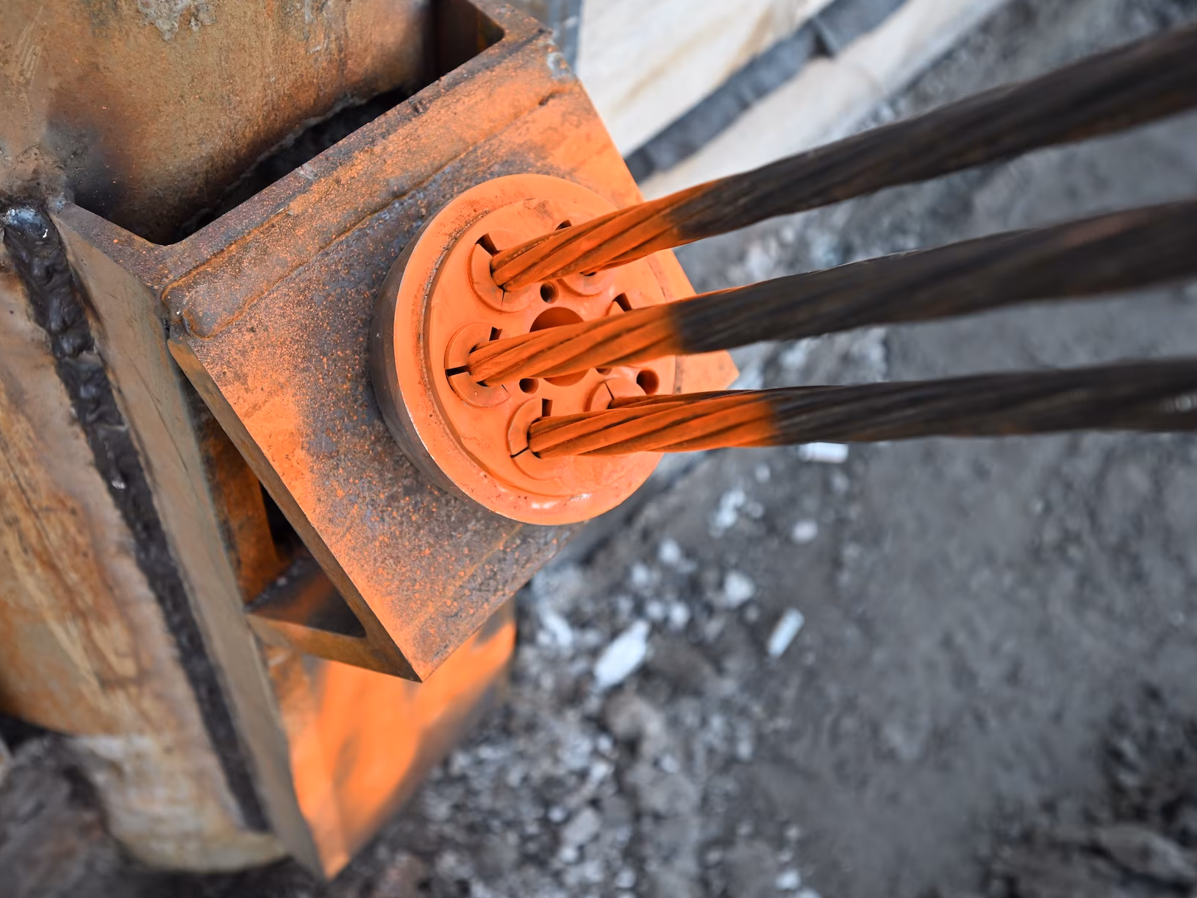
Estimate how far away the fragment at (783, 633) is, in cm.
118.4
